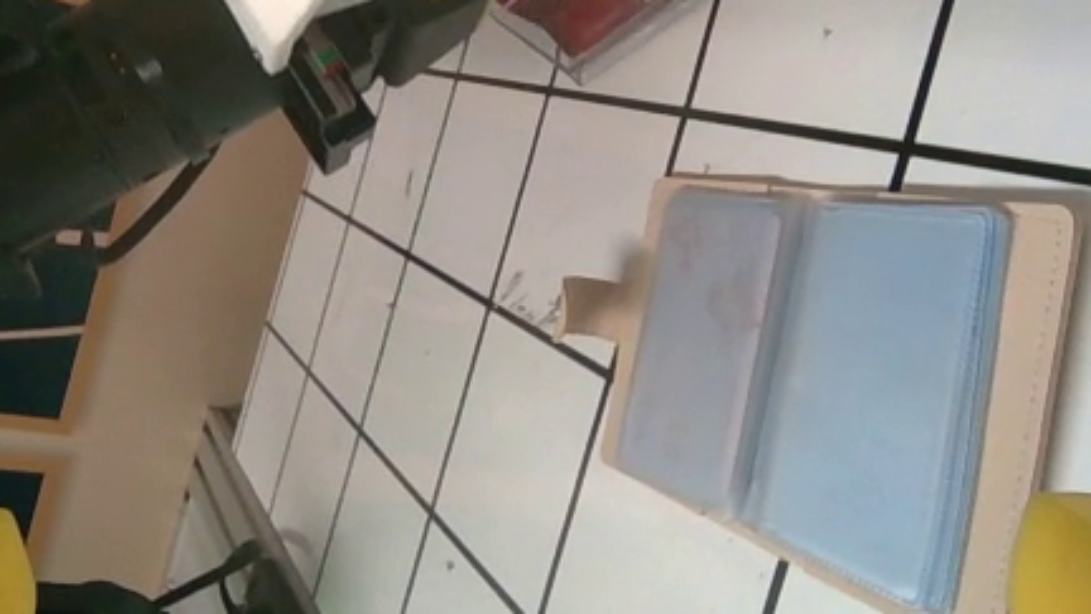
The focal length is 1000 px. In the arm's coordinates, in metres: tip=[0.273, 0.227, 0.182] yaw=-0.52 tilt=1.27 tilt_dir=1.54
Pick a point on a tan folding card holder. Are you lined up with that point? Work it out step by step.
Tan folding card holder: at (1041, 261)
Where the gripper would land if lowered straight down: right of the picture
Error right in the picture ≈ -0.026 m
Error up in the picture ≈ 0.082 m
Picture right, in the arm's axes = (cos(yaw), sin(yaw)) = (cos(-0.52), sin(-0.52)) = (0.868, -0.497)
Picture up, in the arm's axes = (-sin(yaw), cos(yaw)) = (0.497, 0.868)
Move = error right × picture right + error up × picture up = -0.026 × (0.868, -0.497) + 0.082 × (0.497, 0.868) = (0.018, 0.084) m
Goal = tip + move = (0.273, 0.227) + (0.018, 0.084) = (0.291, 0.311) m
Distance to move = √(0.018² + 0.084²) = 0.086 m
Lined up (within 0.02 m)? 0.086 ≥ 0.02, so no
